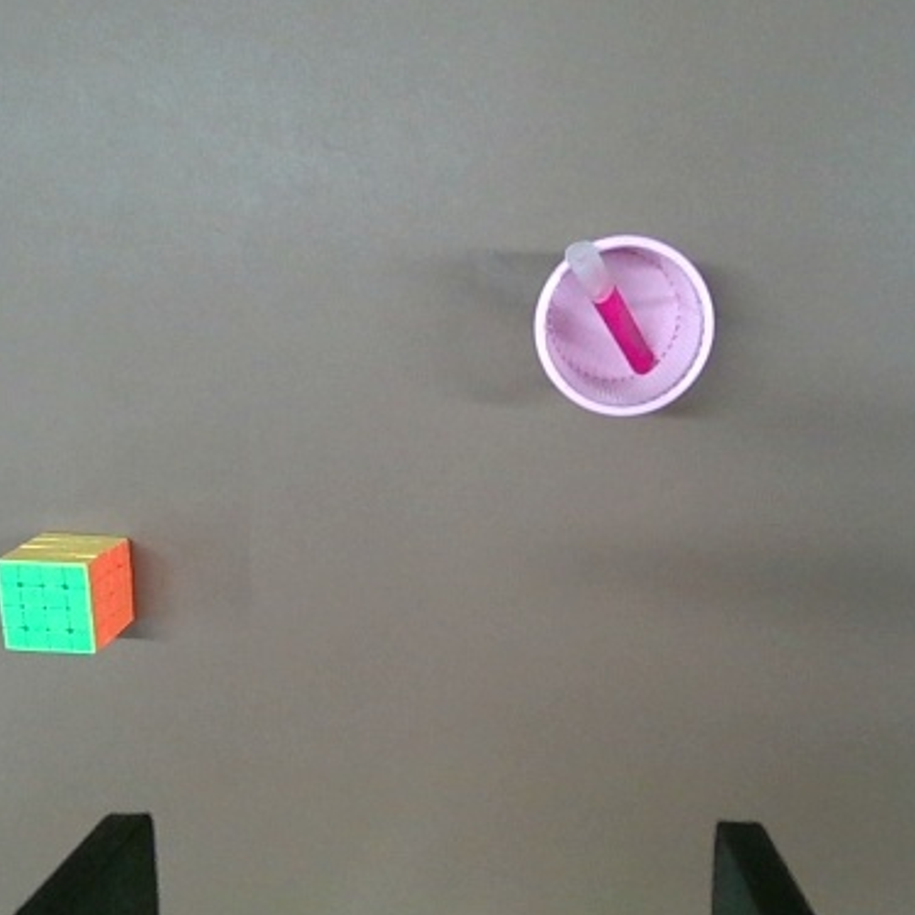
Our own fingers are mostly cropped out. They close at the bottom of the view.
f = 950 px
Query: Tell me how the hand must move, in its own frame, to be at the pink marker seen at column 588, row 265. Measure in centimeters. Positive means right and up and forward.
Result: 5.6, 15.9, 31.1
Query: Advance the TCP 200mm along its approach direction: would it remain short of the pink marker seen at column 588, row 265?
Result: Yes.
